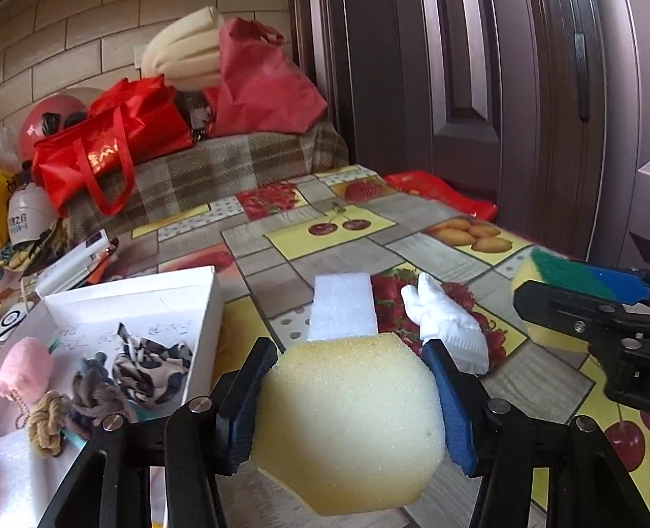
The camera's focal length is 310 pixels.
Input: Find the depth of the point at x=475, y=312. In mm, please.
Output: ~239 millimetres
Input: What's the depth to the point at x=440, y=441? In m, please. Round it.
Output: ~0.08 metres
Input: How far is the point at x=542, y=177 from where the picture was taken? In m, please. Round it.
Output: ~0.41 metres
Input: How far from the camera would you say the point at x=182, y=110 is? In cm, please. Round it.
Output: ~72 centimetres
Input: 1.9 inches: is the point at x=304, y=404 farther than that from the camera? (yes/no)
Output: yes
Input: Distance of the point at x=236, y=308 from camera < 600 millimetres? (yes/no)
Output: yes
